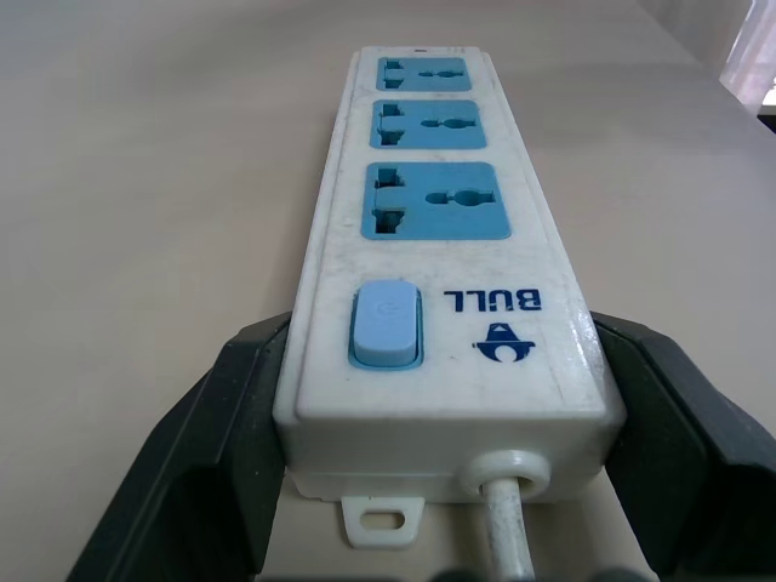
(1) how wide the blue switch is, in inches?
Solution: 0.4 inches
